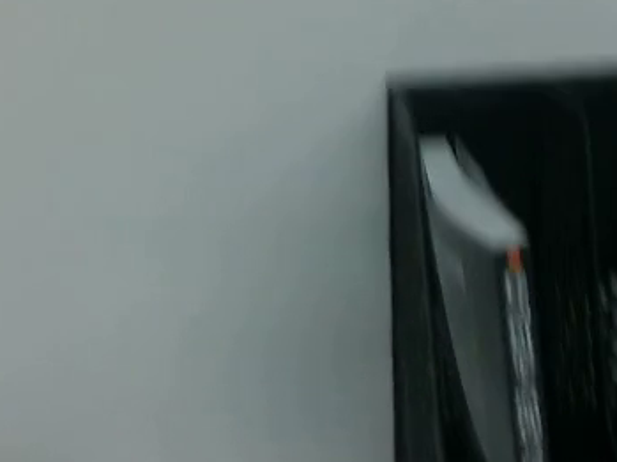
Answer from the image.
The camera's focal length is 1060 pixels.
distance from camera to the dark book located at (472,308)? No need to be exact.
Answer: 44 cm
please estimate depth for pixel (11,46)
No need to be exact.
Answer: 58 cm
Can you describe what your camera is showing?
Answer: A blurry view of a plain pale grey surface on the left and a black box-like compartment on the right, with what looks like a book leaning inside it.
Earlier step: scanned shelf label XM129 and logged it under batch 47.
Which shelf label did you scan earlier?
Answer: The shelf label I scanned was XM129.
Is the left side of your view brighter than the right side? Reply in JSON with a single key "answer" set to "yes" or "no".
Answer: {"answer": "yes"}
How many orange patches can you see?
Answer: Just one.
